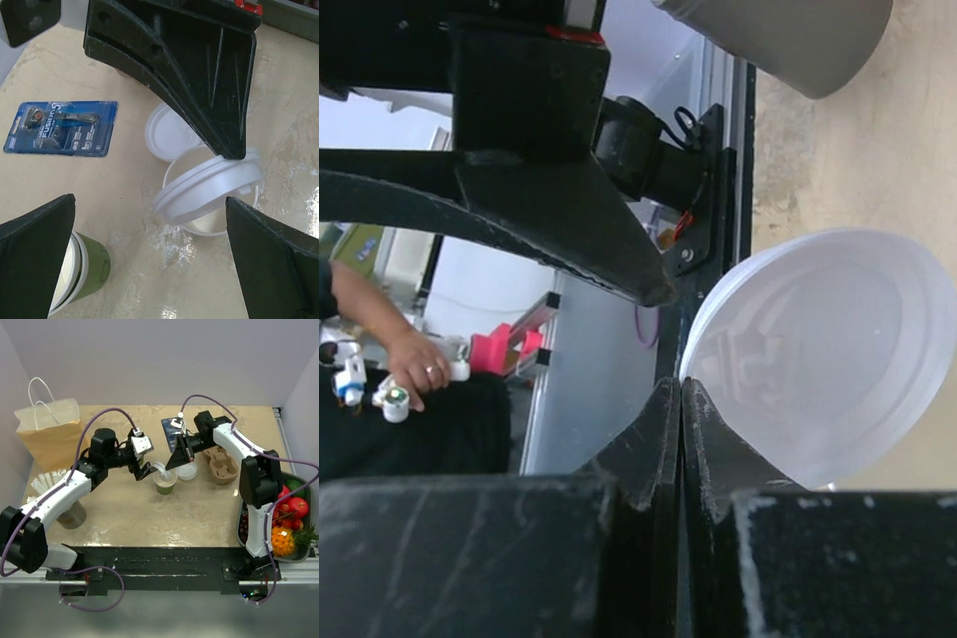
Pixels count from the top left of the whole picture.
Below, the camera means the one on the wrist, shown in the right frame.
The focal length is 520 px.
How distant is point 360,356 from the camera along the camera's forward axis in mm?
986

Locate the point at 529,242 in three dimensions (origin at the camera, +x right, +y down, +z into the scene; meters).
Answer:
(-0.033, -0.024, 0.167)

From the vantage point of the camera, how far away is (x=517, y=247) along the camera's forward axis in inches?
6.70

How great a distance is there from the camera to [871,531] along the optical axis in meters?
0.030

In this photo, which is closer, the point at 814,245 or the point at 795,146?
the point at 814,245

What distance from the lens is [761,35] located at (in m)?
0.388

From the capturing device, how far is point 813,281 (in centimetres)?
16.2

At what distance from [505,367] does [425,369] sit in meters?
0.201

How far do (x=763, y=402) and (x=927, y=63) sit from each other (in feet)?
1.010

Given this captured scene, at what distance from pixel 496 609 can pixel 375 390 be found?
104.9cm

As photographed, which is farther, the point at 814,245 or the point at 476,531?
the point at 814,245

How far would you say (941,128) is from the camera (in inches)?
12.37

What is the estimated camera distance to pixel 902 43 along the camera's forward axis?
0.364 meters

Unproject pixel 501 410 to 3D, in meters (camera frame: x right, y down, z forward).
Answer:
(-0.270, 0.182, 1.071)

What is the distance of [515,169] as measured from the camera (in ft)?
0.614

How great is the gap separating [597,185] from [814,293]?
0.087 meters

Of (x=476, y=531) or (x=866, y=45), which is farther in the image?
(x=866, y=45)
